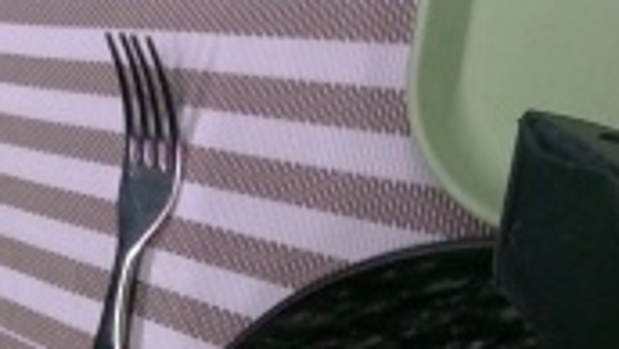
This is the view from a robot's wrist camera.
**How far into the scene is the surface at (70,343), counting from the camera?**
From the viewpoint of this photo, the surface at (70,343) is 0.260 m away.

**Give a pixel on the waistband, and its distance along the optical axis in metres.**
This photo doesn't show any waistband.

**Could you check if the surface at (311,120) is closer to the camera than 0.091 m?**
no

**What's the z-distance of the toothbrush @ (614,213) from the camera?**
There isn't a toothbrush in this view.

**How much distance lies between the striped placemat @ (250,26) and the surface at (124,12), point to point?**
Straight-line distance, the striped placemat @ (250,26) to the surface at (124,12): 0.052 m.

